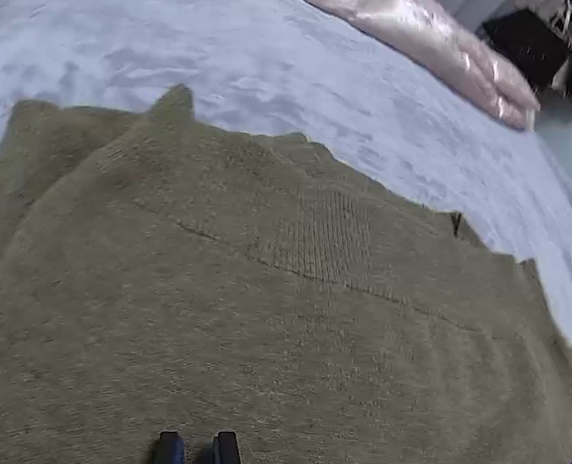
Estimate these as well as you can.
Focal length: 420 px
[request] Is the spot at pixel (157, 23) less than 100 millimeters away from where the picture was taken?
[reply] No
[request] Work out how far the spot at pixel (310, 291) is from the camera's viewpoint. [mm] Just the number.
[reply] 174
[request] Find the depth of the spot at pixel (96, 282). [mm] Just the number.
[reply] 121
